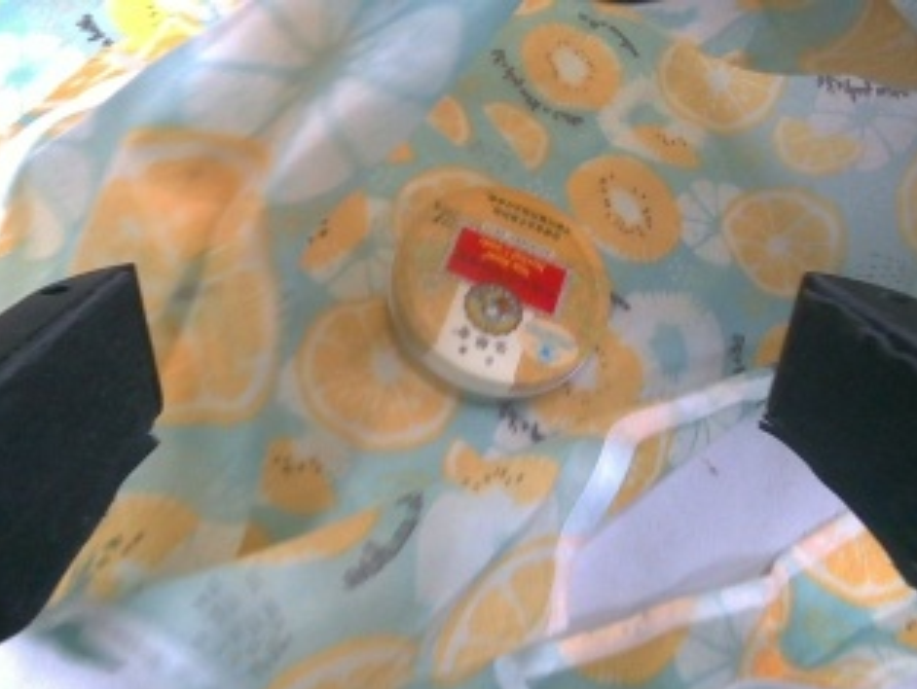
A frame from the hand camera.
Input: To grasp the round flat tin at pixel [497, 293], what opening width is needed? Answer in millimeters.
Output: Maybe 70 mm.
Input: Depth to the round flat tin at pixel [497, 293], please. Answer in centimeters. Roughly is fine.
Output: The camera is 20 cm from the round flat tin at pixel [497, 293].
